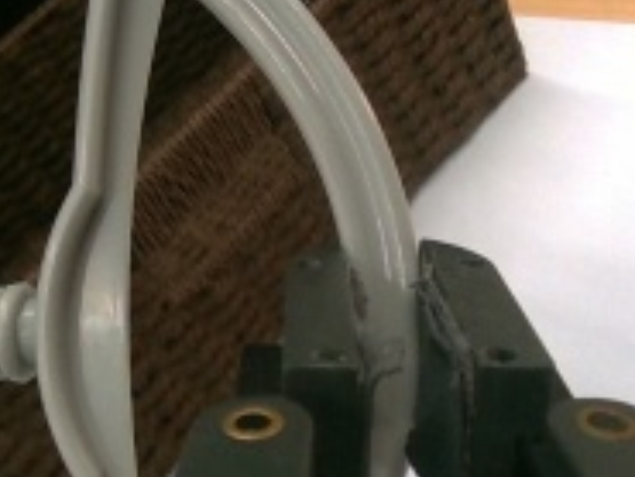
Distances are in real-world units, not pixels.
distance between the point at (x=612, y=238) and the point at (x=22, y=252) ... 40.2 centimeters
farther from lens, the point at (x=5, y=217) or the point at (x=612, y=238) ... The point at (x=5, y=217)
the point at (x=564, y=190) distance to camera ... 34.3 centimeters
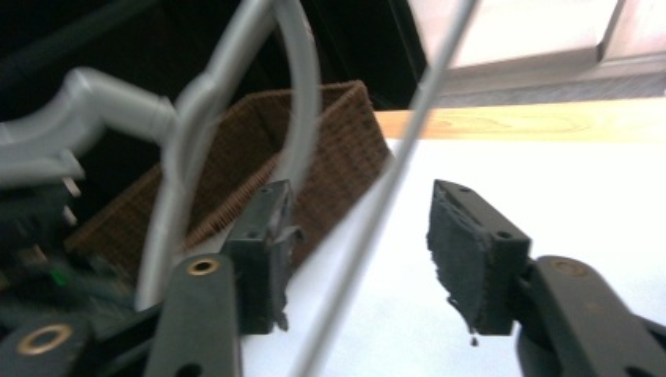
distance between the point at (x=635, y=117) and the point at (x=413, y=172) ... 22.8 centimeters
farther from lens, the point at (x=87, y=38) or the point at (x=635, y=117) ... The point at (x=87, y=38)
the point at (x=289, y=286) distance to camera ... 36.7 centimeters
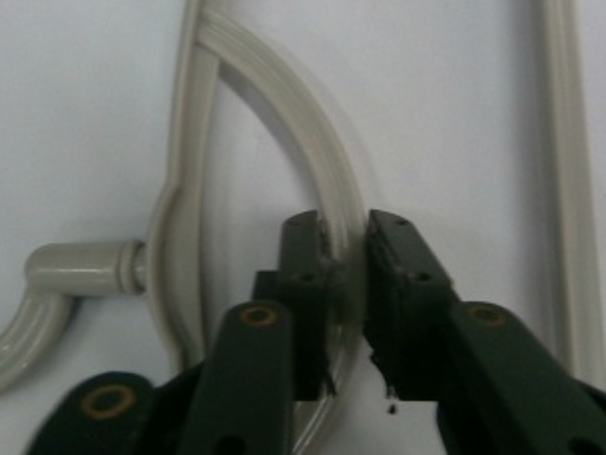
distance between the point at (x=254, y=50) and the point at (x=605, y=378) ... 10.5 centimeters
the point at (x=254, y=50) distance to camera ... 9.4 centimeters
